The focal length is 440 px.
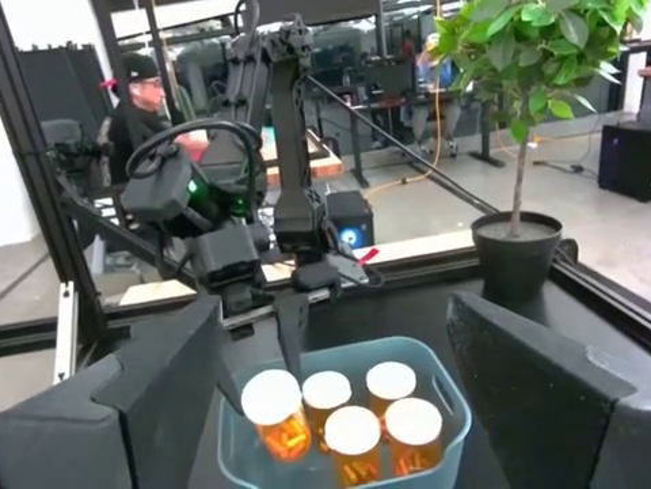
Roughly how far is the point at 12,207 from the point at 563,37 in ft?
13.792

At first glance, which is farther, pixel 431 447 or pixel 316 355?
pixel 316 355

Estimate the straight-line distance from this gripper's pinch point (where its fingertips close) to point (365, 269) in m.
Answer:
0.640

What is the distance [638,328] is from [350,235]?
66.97 inches

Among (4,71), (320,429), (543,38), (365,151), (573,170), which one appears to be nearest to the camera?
(320,429)

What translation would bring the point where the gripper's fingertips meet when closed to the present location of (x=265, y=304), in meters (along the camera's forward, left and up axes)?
(0.282, 0.059, -0.036)

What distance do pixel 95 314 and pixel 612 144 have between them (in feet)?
11.535

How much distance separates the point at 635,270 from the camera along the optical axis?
2240 millimetres

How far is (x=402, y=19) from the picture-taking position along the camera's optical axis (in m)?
4.177

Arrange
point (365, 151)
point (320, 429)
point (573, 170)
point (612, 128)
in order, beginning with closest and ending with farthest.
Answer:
point (320, 429)
point (612, 128)
point (573, 170)
point (365, 151)

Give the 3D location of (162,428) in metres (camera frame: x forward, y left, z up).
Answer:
(0.069, 0.026, -0.029)

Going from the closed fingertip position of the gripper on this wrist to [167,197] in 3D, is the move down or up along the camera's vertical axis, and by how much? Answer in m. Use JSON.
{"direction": "up", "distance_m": 0.055}

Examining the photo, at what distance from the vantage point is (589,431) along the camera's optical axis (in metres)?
0.064

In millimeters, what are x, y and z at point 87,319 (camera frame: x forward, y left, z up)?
(658, 367, -116)

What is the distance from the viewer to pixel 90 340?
2.173 feet

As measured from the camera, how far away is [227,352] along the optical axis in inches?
23.75

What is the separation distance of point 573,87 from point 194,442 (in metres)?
0.579

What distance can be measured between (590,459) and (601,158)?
3.796 metres

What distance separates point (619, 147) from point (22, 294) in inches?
164.79

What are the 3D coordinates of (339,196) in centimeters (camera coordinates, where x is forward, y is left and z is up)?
(246.5, -7.6, 26.9)

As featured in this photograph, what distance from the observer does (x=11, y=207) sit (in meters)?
3.531

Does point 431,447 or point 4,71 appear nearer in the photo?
point 431,447

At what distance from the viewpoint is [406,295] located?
0.687 meters

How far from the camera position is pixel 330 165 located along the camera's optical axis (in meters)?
1.635

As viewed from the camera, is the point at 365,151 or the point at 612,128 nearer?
the point at 612,128

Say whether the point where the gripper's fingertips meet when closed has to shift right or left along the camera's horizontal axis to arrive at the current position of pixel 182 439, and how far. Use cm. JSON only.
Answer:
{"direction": "left", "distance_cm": 3.1}

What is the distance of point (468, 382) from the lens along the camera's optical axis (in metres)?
0.097
